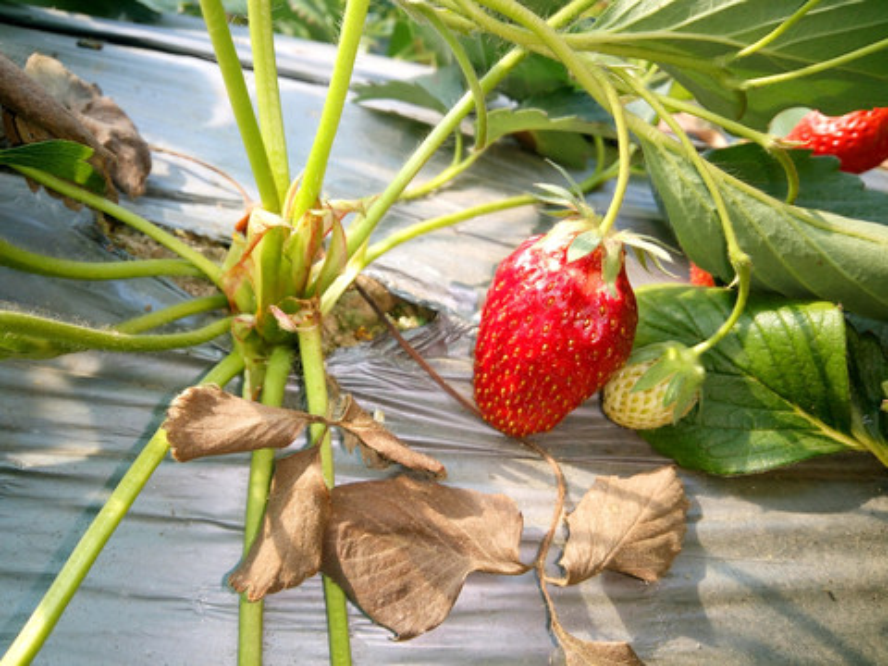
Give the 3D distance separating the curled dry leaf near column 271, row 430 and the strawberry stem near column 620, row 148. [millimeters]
93
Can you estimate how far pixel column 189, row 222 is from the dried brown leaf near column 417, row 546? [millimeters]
121
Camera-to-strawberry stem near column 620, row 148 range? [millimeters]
264
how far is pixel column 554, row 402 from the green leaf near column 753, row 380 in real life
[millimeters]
50
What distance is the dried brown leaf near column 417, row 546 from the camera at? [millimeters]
245
